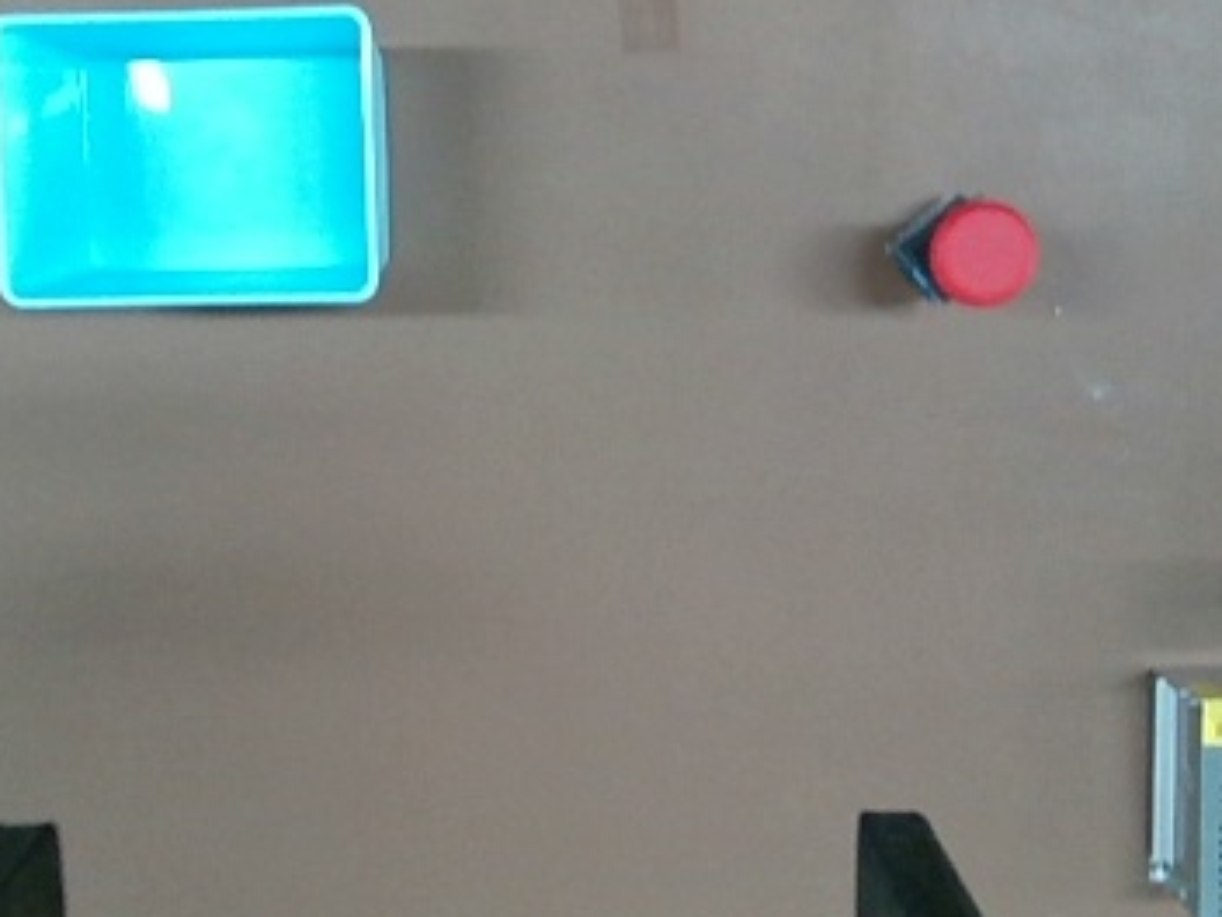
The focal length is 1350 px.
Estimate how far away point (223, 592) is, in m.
0.59
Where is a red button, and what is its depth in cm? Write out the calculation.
Pixel: (984, 255)
Edges: (932, 253), (1039, 253)
Span in the image = 1039 − 932 = 107 px
Actual span ≈ 3.9 cm
Distance from the camera = focal length × actual span / span in the image = 1350 × 3.9 / 107 = 49.2 cm
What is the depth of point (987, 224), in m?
0.48
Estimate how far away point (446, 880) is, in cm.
59.8
